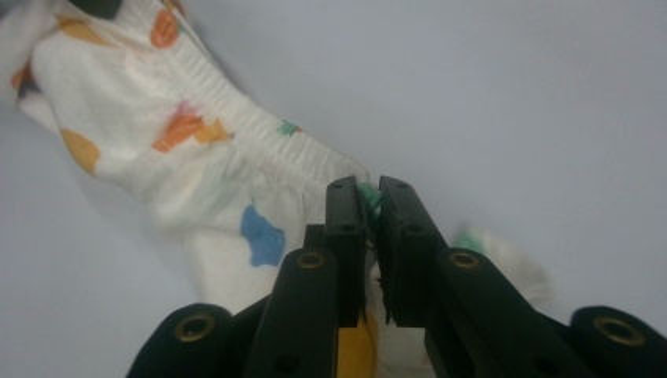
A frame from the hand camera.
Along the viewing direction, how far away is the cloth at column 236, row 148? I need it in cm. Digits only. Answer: 14.4
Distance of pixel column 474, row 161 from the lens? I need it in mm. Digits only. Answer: 182
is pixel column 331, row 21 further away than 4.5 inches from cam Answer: yep
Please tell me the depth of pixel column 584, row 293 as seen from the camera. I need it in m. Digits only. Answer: 0.152
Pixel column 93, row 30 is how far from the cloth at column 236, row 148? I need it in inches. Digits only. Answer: 3.7
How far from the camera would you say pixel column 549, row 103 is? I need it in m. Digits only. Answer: 0.197
